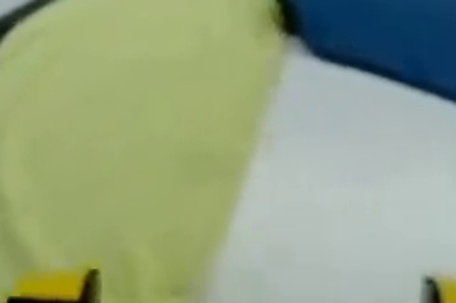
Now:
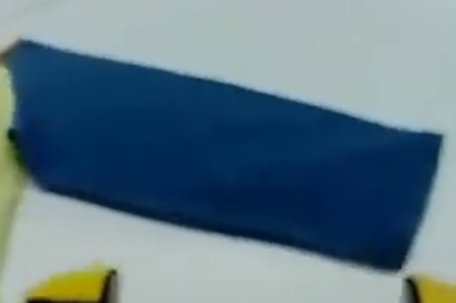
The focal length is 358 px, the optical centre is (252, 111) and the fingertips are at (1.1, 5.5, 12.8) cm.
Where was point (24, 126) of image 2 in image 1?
out of view
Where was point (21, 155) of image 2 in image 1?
[287, 18]
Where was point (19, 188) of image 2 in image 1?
[281, 52]
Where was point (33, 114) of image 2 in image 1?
out of view
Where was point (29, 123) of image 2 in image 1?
out of view
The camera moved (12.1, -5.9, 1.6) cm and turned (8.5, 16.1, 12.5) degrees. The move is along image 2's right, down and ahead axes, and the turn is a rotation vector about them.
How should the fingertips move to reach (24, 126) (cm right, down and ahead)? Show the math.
In image 1: out of view, so can't triangulate
Depth by eye ≈ 24.2 cm
Right of the camera ≈ -18.1 cm
Down from the camera ≈ 1.2 cm
Offset = (right, down, depth) − fingertips = (-18.1, 1.2, 24.2) − (1.1, 5.5, 12.8) = (-19.2, -4.3, 11.4) cm
If I closed now, would that point be between the fingertips? no
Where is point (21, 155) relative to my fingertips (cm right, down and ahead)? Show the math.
In image 1: (287, 18)
Lens distortion: too large to triangulate
Depth by eye ≈ 23.1 cm
Right of the camera ≈ -17.7 cm
Down from the camera ≈ 3.4 cm
Offset = (right, down, depth) − fingertips = (-17.7, 3.4, 23.1) − (1.1, 5.5, 12.8) = (-18.8, -2.1, 10.3) cm
If I closed now, would that point be between the fingertips? no
